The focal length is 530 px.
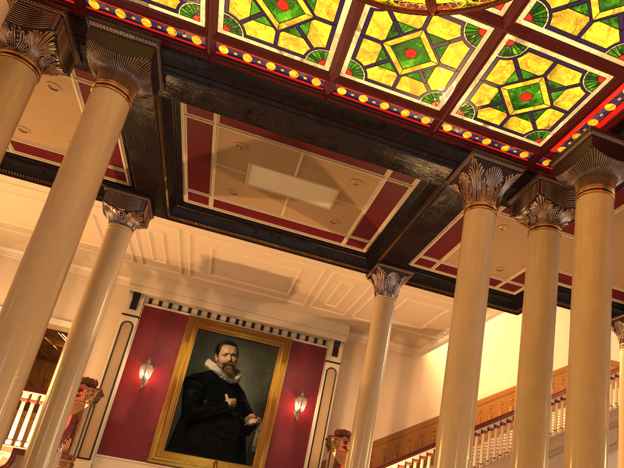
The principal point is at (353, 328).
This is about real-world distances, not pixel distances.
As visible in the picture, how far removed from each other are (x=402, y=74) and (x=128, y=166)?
452 centimetres

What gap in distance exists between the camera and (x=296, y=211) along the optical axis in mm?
8230

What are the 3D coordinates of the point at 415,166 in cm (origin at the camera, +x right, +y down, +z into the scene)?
(70, -189, 618)

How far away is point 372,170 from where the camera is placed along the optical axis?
22.7 ft

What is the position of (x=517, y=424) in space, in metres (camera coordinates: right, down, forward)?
(1.67, 0.97, 5.36)

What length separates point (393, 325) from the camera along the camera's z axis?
42.0 ft

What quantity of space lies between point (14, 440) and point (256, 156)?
13.6 m

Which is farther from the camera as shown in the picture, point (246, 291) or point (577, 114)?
point (246, 291)

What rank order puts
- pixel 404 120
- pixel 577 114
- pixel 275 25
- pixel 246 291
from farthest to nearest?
pixel 246 291 → pixel 404 120 → pixel 577 114 → pixel 275 25

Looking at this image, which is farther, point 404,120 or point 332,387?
point 332,387

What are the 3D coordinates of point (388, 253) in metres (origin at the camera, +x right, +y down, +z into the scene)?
(0.53, -1.18, 8.39)

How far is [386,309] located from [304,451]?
5.34 m

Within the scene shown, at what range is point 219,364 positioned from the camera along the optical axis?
12529 millimetres

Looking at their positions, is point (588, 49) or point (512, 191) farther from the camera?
point (512, 191)

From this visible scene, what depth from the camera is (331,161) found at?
6.83m

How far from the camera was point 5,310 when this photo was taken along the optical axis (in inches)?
166

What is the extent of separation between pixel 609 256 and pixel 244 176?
4948 mm

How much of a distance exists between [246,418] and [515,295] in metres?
6.62

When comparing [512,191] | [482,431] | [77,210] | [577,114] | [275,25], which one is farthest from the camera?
[482,431]

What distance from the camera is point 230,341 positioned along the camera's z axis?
12.7m

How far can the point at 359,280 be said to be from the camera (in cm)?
1063

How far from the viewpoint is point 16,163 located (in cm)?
801

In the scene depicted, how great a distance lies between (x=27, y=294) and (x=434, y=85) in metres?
4.19
